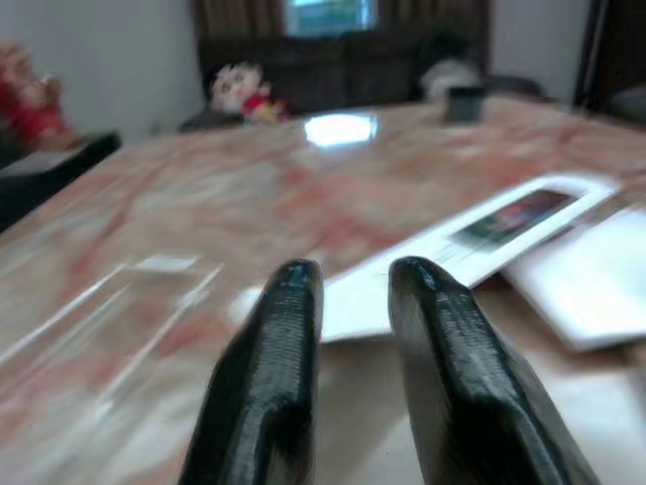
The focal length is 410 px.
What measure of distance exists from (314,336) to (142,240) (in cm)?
41.0

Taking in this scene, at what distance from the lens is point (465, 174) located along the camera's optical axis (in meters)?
0.50

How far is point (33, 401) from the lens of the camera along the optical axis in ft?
0.78

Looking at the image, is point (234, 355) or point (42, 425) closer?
point (234, 355)

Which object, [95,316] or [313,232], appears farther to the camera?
[313,232]

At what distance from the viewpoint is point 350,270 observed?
13.18 inches

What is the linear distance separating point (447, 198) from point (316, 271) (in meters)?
0.37

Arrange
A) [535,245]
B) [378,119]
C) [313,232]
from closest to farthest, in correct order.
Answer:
[535,245], [313,232], [378,119]

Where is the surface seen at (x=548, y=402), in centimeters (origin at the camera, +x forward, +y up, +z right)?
(5.9, -2.4, 3.2)

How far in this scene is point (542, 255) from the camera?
0.29 metres

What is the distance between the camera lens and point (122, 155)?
0.84 m

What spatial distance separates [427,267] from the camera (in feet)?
0.28

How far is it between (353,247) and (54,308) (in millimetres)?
253

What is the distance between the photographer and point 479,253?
0.28 metres

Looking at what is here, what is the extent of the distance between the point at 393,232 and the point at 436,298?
315mm

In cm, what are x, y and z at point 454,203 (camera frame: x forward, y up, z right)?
(42.8, 3.8, 13.4)

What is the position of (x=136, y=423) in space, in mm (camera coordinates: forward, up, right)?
(218, -99, -102)

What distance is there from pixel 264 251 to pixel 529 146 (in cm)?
41.7

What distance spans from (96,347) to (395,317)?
0.838ft

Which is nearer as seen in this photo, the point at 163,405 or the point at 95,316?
the point at 163,405

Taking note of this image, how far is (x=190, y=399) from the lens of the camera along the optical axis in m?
0.23

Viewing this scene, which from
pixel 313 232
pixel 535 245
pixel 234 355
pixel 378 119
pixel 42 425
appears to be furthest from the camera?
pixel 378 119

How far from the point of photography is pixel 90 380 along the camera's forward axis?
0.25m
